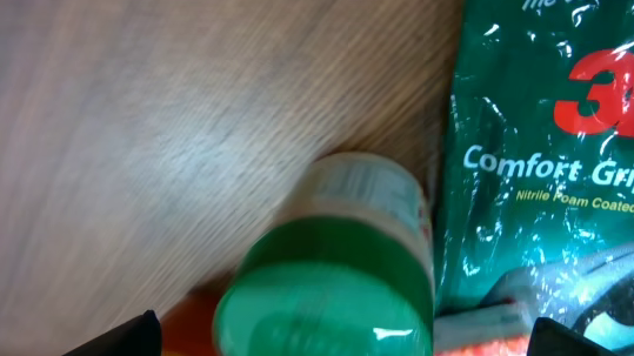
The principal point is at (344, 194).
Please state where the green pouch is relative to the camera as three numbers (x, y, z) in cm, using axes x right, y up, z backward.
(9.7, -1.0, -15.6)
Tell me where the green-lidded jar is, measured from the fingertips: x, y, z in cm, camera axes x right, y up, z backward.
(-0.6, 0.0, -1.2)
